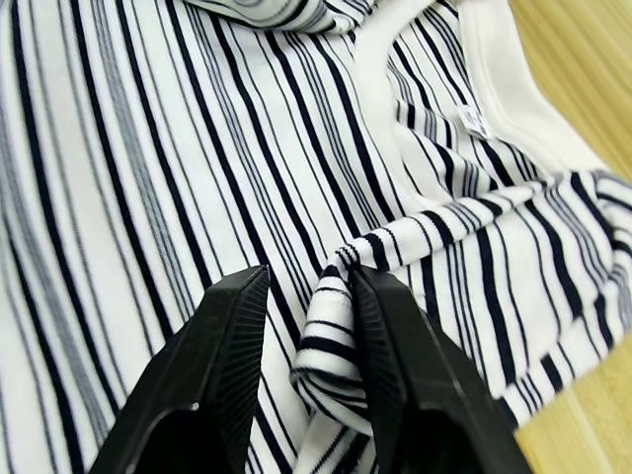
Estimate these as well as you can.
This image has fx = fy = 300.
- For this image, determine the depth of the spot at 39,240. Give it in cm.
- 10.5 centimeters.
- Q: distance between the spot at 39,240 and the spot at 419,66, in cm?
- 17.6 centimeters.
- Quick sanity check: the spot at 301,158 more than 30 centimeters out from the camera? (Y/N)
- N.
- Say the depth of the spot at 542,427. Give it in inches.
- 4.1 inches.
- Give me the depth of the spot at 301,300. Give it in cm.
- 11.5 centimeters.
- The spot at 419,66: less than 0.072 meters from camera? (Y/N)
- N.
